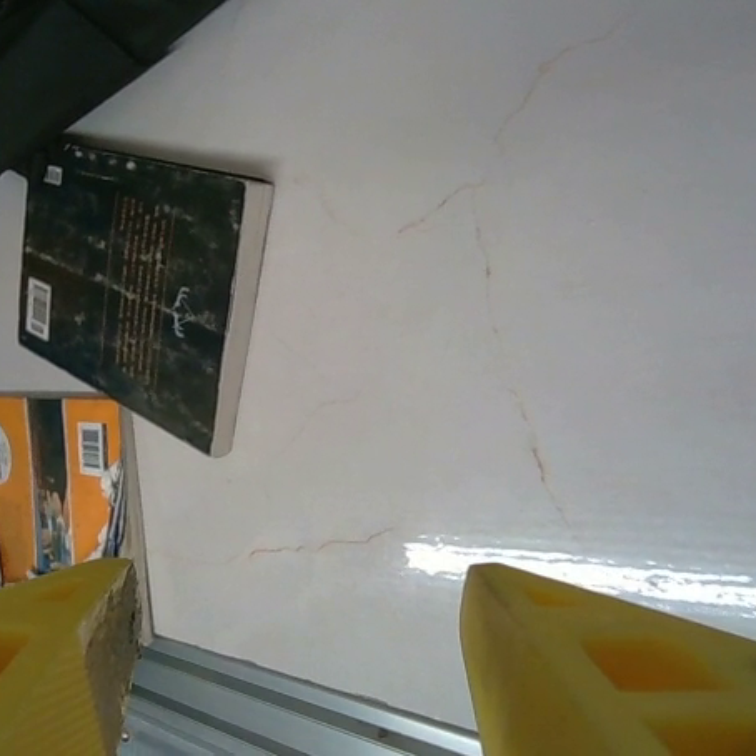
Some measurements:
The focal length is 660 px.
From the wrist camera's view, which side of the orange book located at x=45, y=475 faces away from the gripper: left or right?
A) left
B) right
A
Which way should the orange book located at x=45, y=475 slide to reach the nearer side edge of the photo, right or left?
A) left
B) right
A
